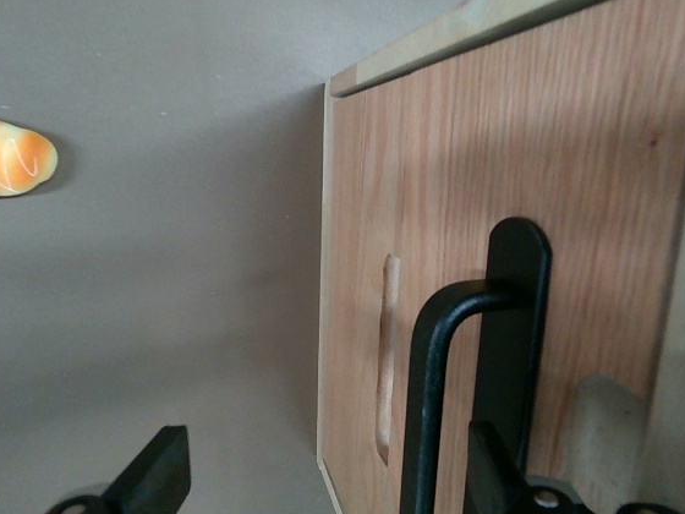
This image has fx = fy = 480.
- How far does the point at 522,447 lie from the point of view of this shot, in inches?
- ~5.8 in.
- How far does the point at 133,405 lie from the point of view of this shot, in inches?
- ~15.1 in.
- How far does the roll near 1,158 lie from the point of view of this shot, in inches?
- ~11.8 in.
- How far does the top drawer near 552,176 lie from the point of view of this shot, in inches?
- ~5.2 in.
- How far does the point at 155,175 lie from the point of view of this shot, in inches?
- ~13.9 in.
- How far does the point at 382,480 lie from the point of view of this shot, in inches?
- ~10.8 in.
